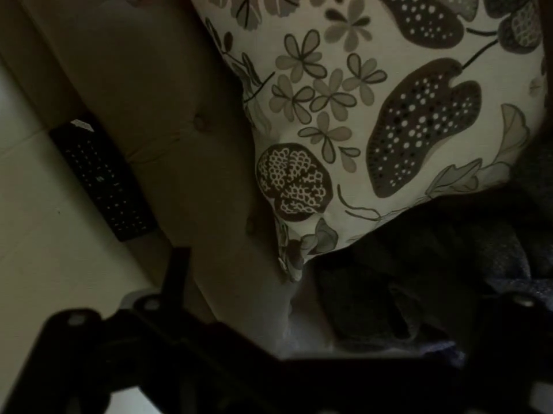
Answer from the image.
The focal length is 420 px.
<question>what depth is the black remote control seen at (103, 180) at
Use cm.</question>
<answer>Roughly 49.5cm from the viewpoint.</answer>
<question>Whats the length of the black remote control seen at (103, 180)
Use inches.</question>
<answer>About 6.2in, I think.</answer>
